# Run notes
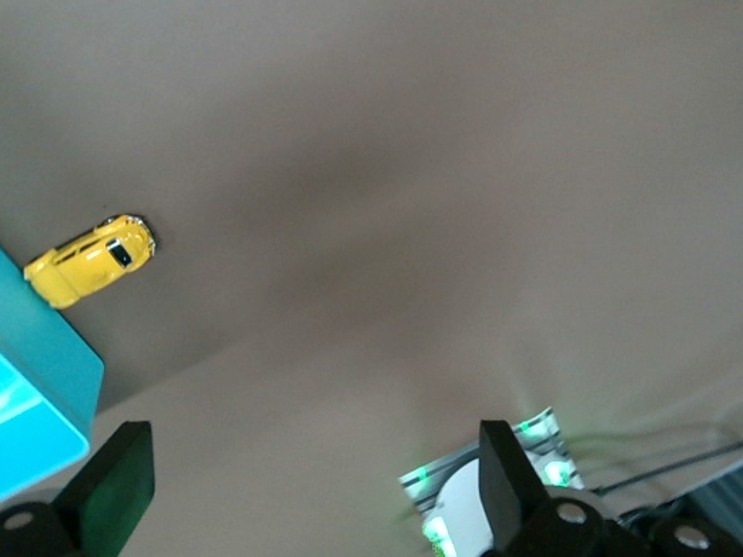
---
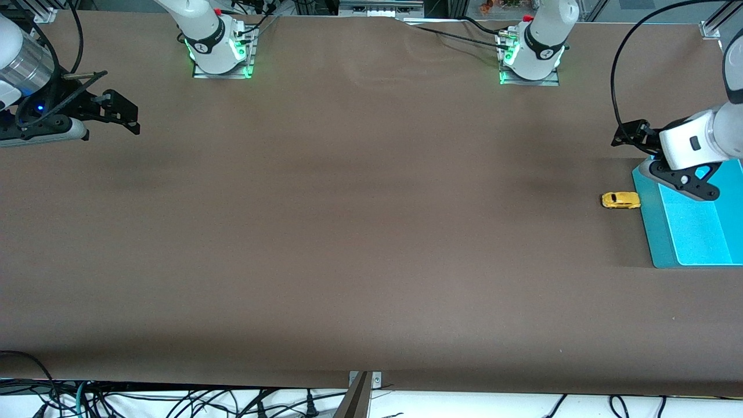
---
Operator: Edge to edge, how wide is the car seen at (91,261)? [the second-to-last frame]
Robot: 4.6 cm.
